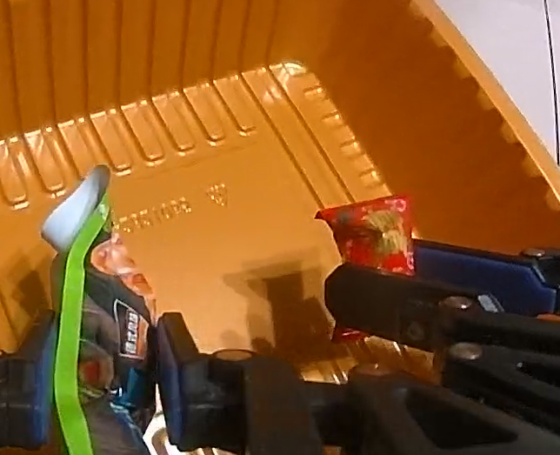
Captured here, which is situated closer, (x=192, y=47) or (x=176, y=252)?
(x=176, y=252)

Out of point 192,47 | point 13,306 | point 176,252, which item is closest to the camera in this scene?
point 13,306

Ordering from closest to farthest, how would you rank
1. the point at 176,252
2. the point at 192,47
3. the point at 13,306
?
the point at 13,306, the point at 176,252, the point at 192,47

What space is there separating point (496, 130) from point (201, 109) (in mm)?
127

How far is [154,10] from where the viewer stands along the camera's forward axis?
239mm

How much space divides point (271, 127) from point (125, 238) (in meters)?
0.088

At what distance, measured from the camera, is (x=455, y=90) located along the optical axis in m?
0.262

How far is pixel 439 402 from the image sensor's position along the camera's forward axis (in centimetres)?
9.2

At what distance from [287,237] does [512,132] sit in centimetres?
10.1

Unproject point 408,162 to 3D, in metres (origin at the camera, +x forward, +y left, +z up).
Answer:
(0.287, -0.058, 0.028)

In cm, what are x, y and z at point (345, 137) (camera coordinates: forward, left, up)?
(29.9, -3.1, 4.1)

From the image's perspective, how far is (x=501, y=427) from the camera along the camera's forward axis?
83 millimetres

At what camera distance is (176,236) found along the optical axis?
0.248 meters

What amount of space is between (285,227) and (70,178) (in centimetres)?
8.9

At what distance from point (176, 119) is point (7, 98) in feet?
0.244

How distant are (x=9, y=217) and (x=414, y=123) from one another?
0.174 metres

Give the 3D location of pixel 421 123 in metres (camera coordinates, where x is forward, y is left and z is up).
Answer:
(0.277, -0.063, 0.043)

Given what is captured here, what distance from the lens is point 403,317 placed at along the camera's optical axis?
0.175 metres

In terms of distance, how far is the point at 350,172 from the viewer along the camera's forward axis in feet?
0.956

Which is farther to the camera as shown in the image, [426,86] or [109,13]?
[426,86]

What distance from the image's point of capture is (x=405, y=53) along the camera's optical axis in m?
0.273

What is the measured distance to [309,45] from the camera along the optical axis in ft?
0.994

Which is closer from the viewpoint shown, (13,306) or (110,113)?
(13,306)
